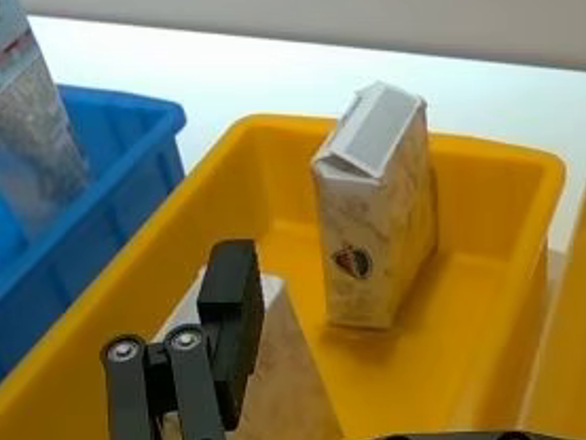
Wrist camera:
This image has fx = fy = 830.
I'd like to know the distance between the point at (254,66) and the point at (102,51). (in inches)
Around 5.5 in
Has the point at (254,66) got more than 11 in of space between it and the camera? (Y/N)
Y
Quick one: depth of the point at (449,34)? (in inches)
Around 24.4 in
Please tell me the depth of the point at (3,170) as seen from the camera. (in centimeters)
Around 46.2 cm
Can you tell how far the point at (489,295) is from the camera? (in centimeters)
Around 42.5 cm
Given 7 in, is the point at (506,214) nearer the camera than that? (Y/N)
N
